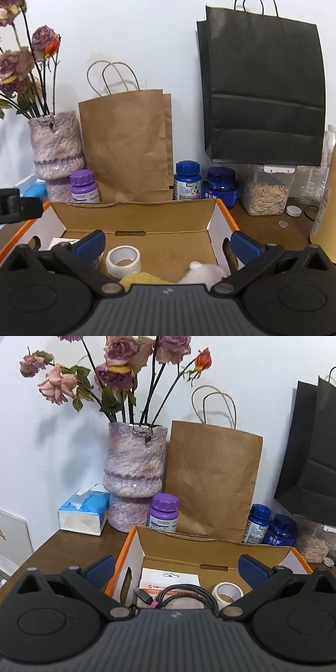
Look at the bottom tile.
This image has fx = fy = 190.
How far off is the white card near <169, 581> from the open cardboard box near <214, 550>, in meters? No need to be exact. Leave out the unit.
0.11
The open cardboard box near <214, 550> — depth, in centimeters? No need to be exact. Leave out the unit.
35
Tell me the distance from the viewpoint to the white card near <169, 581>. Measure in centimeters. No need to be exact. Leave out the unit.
28
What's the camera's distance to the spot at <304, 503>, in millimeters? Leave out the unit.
339
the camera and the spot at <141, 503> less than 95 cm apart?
Yes
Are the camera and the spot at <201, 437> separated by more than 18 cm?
Yes
